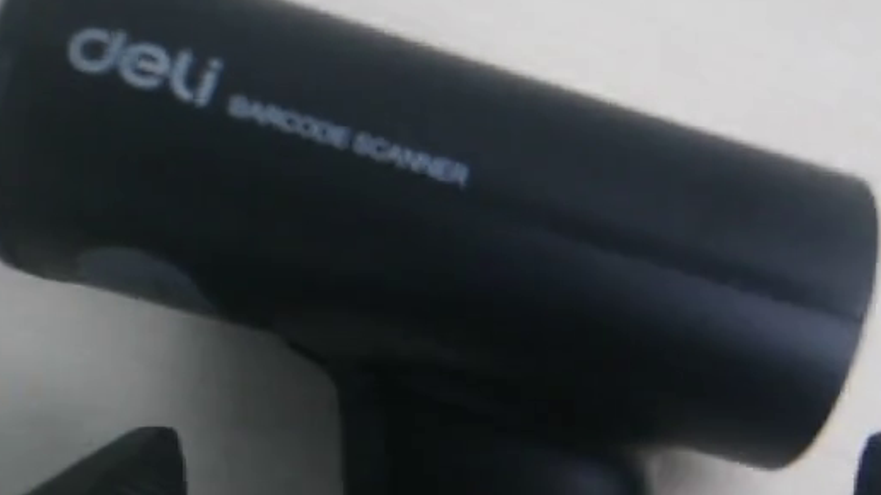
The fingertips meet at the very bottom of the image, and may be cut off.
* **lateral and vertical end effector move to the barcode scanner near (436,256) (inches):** 0.5 to the left / 1.5 up
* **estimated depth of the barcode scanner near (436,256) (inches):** 3.9
